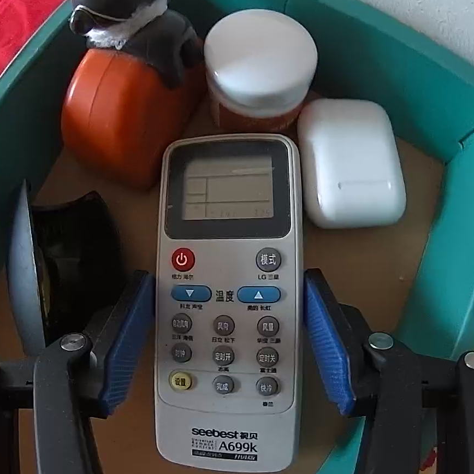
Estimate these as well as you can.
width across the grey remote at (230, 371) - 5.0 cm
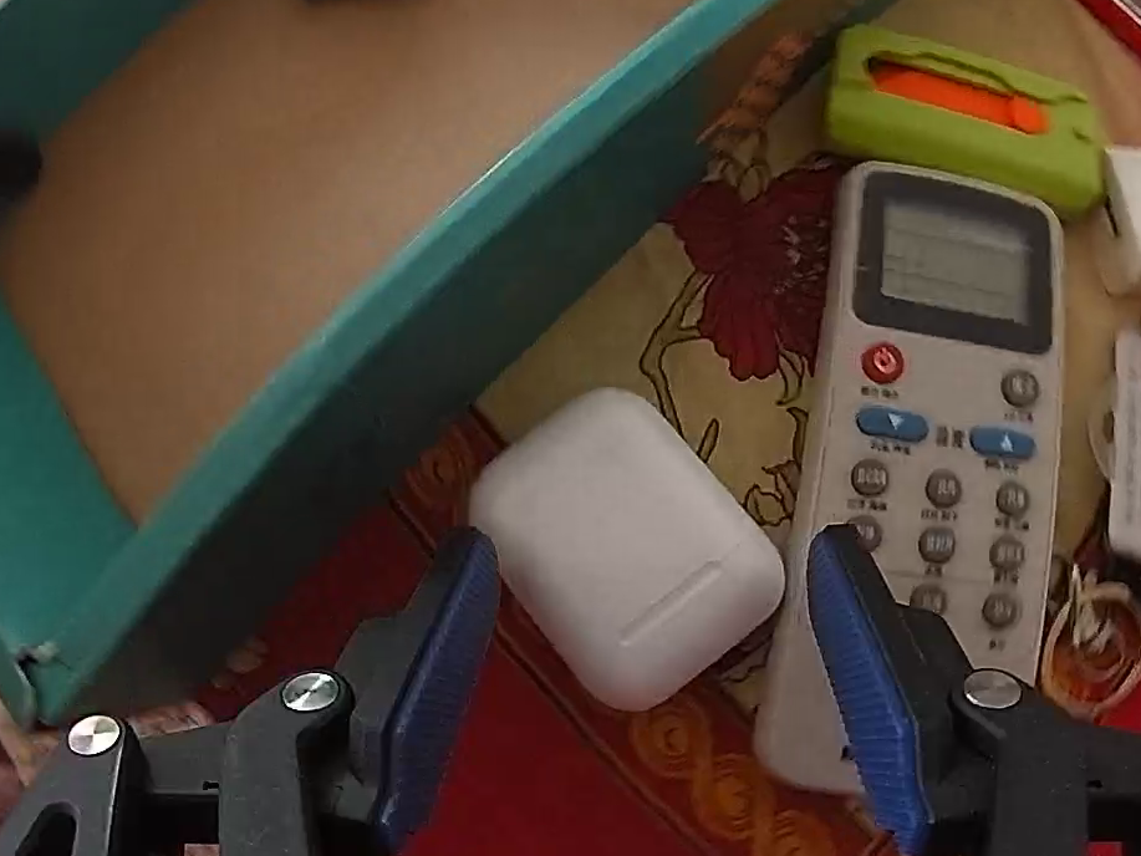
width across the white earbud case at (632, 545) - 3.8 cm
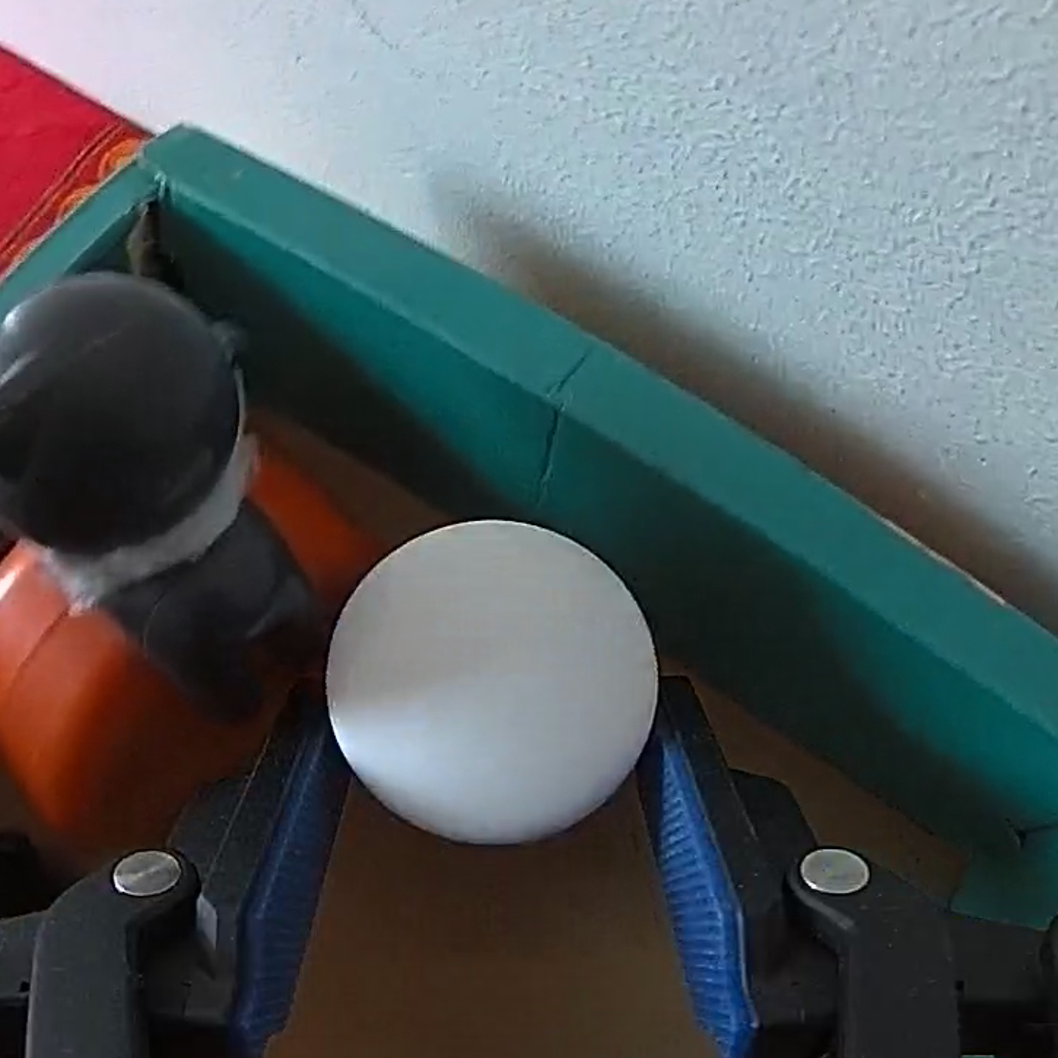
width across the white ball at (493, 683) - 4.1 cm
